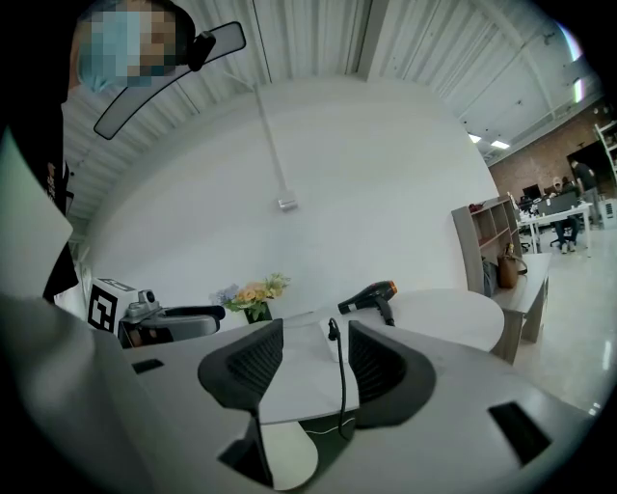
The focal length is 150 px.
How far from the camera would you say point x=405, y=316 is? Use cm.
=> Approx. 39.8 cm
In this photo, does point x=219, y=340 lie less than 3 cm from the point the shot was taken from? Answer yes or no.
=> No
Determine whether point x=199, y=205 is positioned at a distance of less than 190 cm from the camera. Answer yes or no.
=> Yes
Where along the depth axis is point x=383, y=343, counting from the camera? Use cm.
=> Approx. 6.7 cm
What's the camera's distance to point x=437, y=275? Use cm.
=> Approx. 72.2 cm
